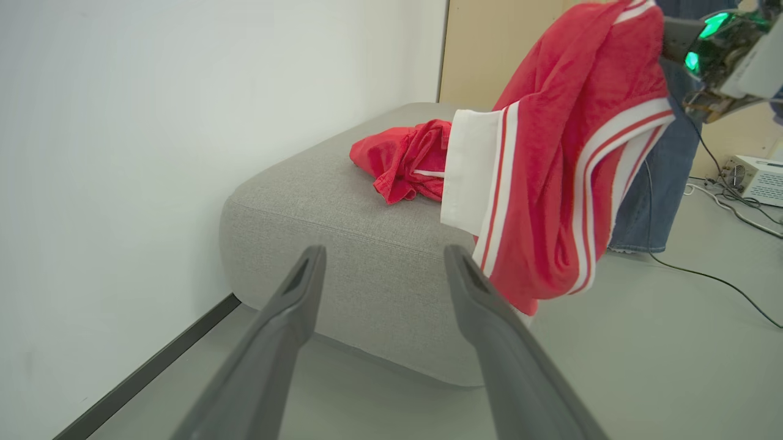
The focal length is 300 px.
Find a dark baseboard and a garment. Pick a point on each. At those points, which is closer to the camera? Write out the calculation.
Dark baseboard: at (110, 402), depth: about 49.1 cm
Garment: at (400, 154), depth: about 42.7 cm
Comparison: 42.7 < 49.1
Answer: garment
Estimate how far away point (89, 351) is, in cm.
45.1
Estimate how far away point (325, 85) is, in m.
0.846
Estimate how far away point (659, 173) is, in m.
0.703
